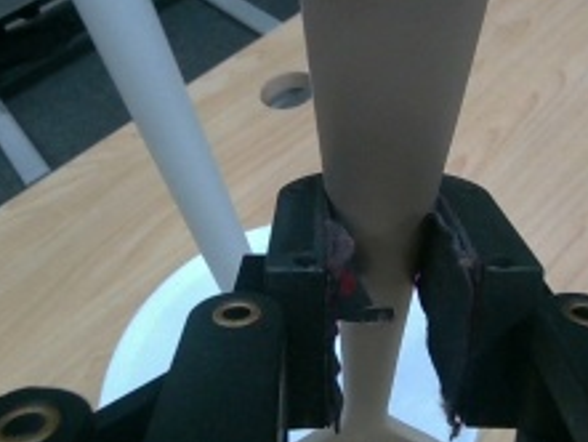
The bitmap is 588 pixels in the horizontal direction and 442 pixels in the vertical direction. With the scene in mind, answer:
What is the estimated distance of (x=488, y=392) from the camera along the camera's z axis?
0.082 meters

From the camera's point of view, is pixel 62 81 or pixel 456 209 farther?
pixel 62 81

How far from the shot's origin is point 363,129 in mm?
77

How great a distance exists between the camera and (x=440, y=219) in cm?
9.1

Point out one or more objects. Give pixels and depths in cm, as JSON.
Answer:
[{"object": "cream slotted spoon", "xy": [387, 46], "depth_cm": 6.6}, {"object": "pole", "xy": [121, 57], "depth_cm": 17.5}]

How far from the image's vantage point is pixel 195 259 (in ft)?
1.253

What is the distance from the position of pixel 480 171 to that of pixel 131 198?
0.258 meters

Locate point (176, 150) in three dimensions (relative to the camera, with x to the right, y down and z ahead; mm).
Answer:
(-39, -24, 196)

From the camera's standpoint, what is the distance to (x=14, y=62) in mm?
1822

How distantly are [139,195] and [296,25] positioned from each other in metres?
0.233

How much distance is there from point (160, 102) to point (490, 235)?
131mm

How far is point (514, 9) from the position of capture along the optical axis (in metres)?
0.498

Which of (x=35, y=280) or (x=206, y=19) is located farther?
(x=206, y=19)

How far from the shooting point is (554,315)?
0.071 m

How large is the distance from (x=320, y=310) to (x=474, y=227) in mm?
27

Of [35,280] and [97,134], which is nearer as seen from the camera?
[35,280]

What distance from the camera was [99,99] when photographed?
1.603 m

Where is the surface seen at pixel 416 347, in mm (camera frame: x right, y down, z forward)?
(66, 68, 310)
